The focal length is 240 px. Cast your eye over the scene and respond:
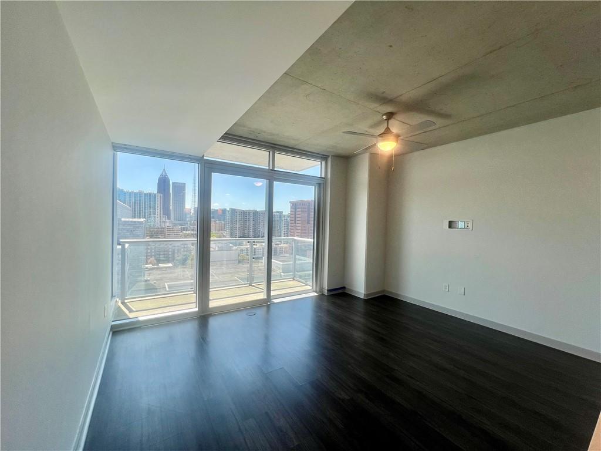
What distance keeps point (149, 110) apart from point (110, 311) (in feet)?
7.83

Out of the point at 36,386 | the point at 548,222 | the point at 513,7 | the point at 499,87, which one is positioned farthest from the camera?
the point at 548,222

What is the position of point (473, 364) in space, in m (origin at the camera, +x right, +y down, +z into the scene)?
(1.79, 1.43, 2.44)

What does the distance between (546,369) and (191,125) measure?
14.0ft

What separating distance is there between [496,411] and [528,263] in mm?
2056

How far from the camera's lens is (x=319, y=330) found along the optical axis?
10.1 ft

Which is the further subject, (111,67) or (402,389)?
(402,389)

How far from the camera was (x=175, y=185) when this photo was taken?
11.0 feet

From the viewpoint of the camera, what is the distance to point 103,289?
2408 millimetres

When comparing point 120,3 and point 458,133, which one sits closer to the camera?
point 120,3

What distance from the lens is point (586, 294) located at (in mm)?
2604

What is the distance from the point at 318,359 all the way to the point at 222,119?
2.53 m

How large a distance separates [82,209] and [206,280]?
2157 mm

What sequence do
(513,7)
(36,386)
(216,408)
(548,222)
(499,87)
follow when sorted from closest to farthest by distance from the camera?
1. (36,386)
2. (513,7)
3. (216,408)
4. (499,87)
5. (548,222)

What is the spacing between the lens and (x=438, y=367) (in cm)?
237

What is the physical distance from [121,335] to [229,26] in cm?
340

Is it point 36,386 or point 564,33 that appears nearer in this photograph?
point 36,386

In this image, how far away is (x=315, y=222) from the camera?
4.68 metres

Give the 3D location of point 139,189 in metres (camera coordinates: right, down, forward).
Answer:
(-2.13, -0.48, 3.13)

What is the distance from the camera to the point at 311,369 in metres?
2.29

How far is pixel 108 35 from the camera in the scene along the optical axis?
1186 millimetres

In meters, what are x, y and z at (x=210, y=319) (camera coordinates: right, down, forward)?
(-1.27, 1.34, 3.37)

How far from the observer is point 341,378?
2164 mm
